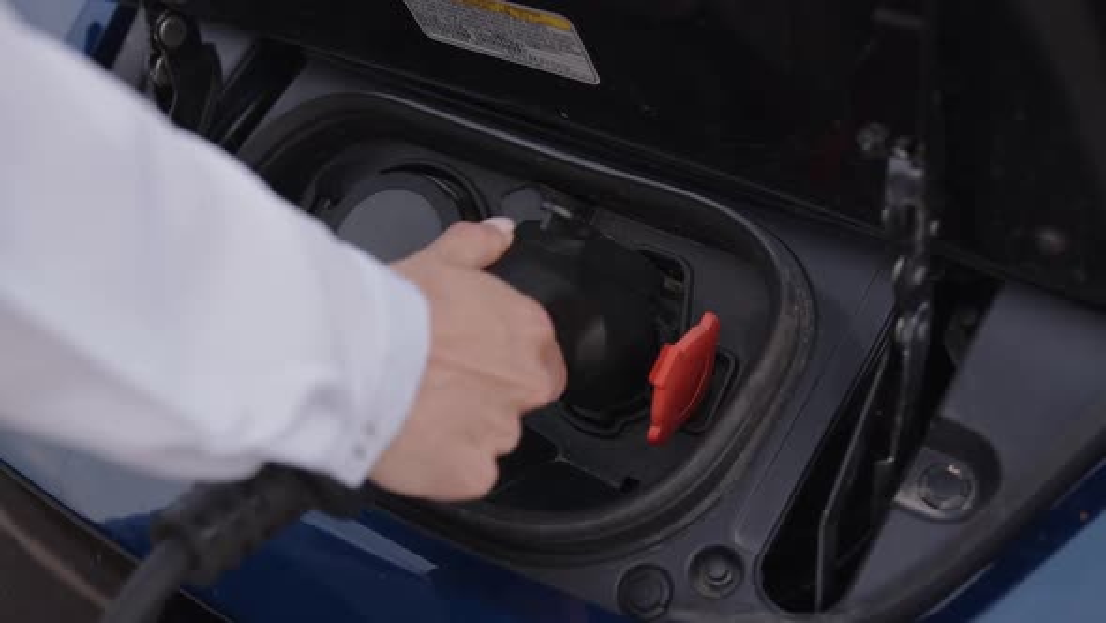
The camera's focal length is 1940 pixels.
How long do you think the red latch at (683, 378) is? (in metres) Roughly 0.054 metres.
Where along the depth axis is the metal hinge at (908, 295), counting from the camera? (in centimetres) Around 68.5 centimetres.
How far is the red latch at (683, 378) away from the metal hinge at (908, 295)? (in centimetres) My estimate is 9.2 centimetres.
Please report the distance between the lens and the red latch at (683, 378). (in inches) Depth: 28.5 inches.
